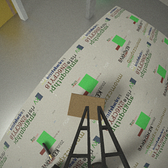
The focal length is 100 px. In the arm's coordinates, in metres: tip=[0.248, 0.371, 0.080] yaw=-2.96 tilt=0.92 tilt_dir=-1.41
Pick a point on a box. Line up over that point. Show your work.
Box: pixel (81, 103)
Spot straight below the gripper: (88, 110)
Gap right in the picture ~ -0.013 m
Gap up in the picture ~ 0.012 m
Picture right, in the arm's axes = (cos(yaw), sin(yaw)) = (cos(-2.96), sin(-2.96)) = (-0.984, -0.181)
Picture up, in the arm's axes = (-sin(yaw), cos(yaw)) = (0.181, -0.984)
Move = gap right * picture right + gap up * picture up = -0.013 * (-0.984, -0.181) + 0.012 * (0.181, -0.984) = (0.015, -0.009) m
New position = tip + move = (0.248, 0.371) + (0.015, -0.009) = (0.263, 0.362) m
Distance to move = sqrt(0.015**2 + (-0.009)**2) = 0.017 m
Lined up already (within 0.02 m)? 0.017 < 0.02, so yes
